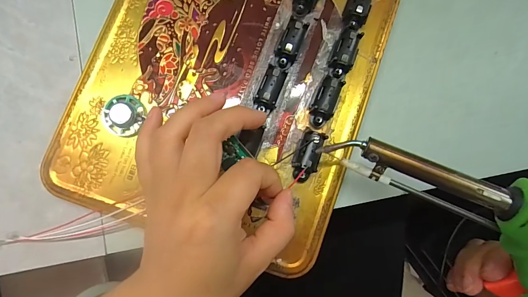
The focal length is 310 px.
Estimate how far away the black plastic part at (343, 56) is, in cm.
21.7
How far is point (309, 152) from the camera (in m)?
0.201
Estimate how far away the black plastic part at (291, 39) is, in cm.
21.4
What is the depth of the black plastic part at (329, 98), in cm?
21.3
